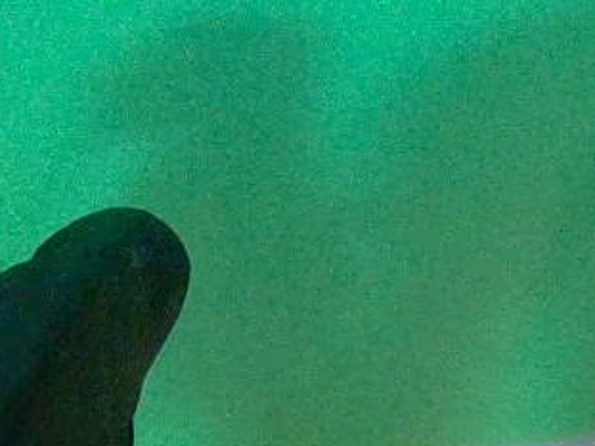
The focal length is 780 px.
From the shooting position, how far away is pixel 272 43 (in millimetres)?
212

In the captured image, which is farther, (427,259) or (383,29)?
(427,259)

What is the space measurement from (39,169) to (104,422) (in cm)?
16.6

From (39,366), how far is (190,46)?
0.156 metres

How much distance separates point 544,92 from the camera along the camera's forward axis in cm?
22.6

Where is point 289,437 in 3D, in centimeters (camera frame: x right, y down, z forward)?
(-0.3, 8.5, 31.4)

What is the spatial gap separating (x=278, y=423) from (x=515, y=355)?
0.095 metres

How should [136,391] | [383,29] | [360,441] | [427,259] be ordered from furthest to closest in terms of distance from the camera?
[360,441]
[427,259]
[383,29]
[136,391]

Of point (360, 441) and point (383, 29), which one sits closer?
point (383, 29)

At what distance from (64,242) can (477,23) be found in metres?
0.156

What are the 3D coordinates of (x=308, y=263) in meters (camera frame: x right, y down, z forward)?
(0.004, 0.013, 0.259)

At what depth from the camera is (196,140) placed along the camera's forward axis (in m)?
0.229

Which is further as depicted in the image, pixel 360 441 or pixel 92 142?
pixel 360 441

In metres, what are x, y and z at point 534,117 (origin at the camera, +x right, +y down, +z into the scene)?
(0.072, -0.032, 0.232)

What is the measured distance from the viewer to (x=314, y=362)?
28.7 centimetres

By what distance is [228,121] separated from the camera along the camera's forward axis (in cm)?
22.6

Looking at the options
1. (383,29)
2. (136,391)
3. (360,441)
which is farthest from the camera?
(360,441)

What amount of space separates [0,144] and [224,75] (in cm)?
6.7

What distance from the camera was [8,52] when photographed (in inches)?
8.20

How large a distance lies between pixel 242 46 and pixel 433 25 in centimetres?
5.3

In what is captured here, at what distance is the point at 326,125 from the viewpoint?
229 millimetres

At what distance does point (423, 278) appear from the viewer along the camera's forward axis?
0.874ft

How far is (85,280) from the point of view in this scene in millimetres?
78
